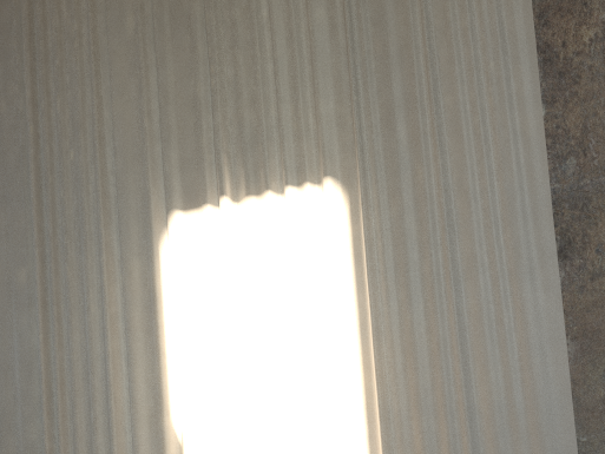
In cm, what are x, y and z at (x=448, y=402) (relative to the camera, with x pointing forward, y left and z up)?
(841, -120, -142)

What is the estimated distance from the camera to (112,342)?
9995 mm

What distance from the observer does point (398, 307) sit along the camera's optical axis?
886cm

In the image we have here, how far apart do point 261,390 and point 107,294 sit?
192cm

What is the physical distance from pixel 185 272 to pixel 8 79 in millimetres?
3027

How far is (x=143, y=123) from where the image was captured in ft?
34.0

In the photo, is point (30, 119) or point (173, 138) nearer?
point (173, 138)

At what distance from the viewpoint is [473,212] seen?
8.73 meters

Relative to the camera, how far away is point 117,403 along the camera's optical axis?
32.2 feet

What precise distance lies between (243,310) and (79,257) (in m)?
1.93

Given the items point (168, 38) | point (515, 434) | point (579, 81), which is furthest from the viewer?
point (168, 38)

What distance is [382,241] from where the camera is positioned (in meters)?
9.04

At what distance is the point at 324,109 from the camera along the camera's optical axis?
9.55 m

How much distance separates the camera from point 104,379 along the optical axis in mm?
9989

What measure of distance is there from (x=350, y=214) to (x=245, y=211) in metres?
1.03

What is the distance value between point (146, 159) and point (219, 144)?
0.82m

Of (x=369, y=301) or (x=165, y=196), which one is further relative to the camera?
(x=165, y=196)

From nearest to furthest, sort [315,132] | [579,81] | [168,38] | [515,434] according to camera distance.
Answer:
[515,434]
[579,81]
[315,132]
[168,38]

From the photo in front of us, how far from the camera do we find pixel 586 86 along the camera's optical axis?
28.7ft

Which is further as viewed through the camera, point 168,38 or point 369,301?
point 168,38

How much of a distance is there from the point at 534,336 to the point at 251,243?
2.77 metres

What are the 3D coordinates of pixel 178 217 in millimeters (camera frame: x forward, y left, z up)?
(9972, 1155, 73)

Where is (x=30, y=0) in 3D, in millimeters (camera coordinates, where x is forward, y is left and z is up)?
(11343, 2751, 2230)
